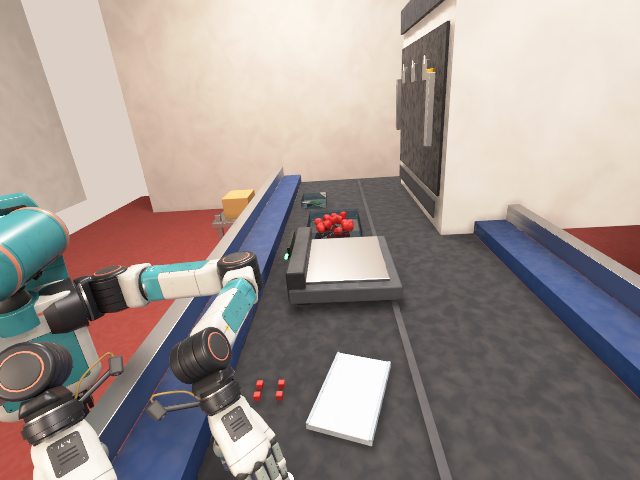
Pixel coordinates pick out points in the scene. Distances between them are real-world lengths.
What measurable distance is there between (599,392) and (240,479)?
0.91 m

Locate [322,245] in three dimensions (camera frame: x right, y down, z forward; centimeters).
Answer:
(1.2, 2.6, 163.3)

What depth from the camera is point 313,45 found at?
4.73 meters

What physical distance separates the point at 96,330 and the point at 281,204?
1813 millimetres

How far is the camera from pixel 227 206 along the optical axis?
295.7 centimetres

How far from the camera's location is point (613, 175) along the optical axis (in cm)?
173.3

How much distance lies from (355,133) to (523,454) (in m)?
4.84

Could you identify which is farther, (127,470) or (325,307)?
(325,307)

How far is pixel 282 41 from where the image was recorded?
4727mm

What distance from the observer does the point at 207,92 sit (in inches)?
197.04

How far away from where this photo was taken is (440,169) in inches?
70.86

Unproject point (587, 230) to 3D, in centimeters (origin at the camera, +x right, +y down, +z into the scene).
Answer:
(295.2, -10.5, 388.3)

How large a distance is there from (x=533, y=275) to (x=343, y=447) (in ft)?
3.15

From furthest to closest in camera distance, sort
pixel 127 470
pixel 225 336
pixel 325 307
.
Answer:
pixel 325 307 → pixel 127 470 → pixel 225 336

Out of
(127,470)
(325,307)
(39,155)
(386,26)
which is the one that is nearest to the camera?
(127,470)

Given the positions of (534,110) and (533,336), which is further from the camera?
(534,110)

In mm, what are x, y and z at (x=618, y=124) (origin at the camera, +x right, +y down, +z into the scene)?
(1394, -539, 1643)

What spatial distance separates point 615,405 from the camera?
847 millimetres

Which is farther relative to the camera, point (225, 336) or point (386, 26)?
point (386, 26)

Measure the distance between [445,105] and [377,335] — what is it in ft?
3.87

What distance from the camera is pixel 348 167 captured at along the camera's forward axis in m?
5.35

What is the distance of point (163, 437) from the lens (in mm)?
771

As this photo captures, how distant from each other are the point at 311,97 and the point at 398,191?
2.88 m
